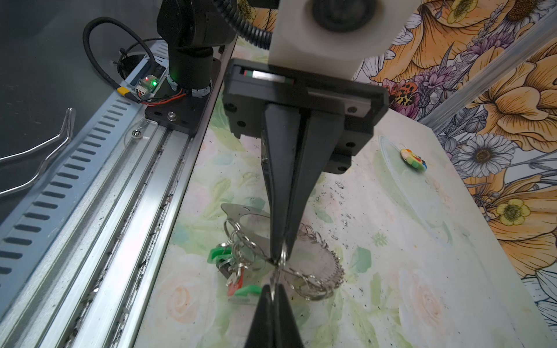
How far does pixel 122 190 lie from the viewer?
0.714ft

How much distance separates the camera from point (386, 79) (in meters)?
0.623

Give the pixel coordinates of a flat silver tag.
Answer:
[241, 212]

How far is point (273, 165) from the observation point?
0.352 ft

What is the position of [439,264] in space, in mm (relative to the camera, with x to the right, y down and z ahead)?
(302, 135, 352)

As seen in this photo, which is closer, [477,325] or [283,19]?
[283,19]

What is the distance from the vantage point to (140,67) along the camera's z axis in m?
0.317

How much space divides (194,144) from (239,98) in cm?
19.5

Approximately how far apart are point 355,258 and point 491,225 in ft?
1.719

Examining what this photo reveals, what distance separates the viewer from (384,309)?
0.867 feet

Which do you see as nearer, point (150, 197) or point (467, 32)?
point (150, 197)

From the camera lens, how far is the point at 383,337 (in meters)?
0.244

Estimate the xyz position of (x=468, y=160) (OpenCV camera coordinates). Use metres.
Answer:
(0.610, -0.071, 0.607)

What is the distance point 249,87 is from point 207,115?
0.235 m

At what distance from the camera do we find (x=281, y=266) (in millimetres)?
105

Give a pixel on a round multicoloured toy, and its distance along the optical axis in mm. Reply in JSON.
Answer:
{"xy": [412, 157], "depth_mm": 477}

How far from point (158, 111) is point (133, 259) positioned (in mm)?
189

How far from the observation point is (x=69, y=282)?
0.166 m

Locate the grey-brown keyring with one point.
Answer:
(321,261)

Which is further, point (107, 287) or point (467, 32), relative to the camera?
point (467, 32)
